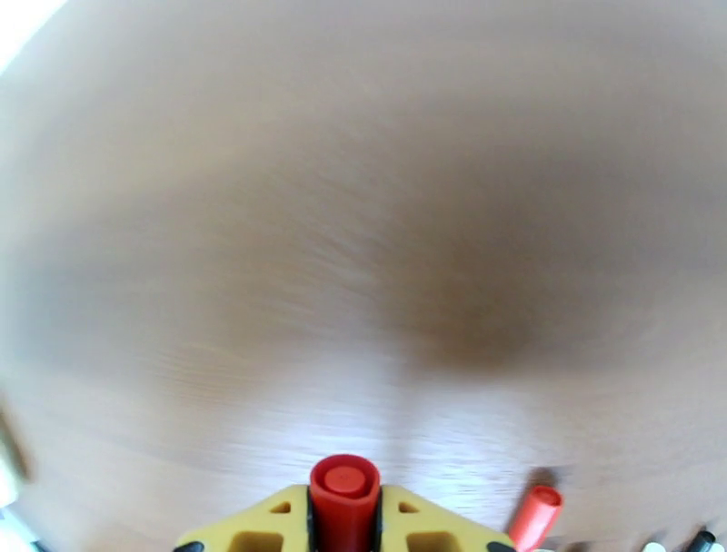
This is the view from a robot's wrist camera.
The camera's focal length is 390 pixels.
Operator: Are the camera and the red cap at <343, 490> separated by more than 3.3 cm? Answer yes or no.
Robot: yes
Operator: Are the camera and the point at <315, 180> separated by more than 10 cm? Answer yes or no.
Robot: yes
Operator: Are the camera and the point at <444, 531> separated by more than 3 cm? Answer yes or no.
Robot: yes
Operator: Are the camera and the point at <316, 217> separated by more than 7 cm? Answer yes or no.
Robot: yes
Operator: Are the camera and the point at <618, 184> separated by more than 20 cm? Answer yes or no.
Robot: no
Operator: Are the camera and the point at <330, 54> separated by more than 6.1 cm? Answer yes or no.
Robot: yes
